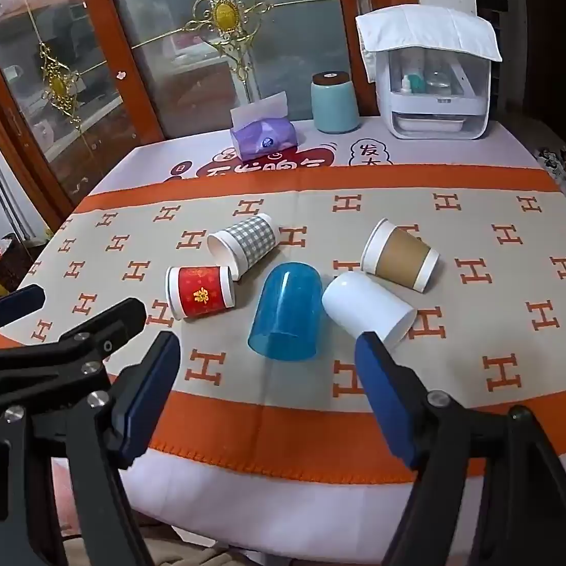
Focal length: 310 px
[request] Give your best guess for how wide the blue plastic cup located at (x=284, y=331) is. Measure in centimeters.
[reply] About 7.0 centimeters across.
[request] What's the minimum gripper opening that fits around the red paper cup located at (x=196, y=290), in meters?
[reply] 0.084 meters, roughly.
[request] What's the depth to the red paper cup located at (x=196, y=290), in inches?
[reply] About 14.7 inches.
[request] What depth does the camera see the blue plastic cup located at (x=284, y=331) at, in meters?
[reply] Approximately 0.306 meters.
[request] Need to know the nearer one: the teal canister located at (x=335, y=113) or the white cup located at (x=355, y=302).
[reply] It's the white cup.
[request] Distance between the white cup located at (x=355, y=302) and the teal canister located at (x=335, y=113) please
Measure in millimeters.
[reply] About 520 millimeters.
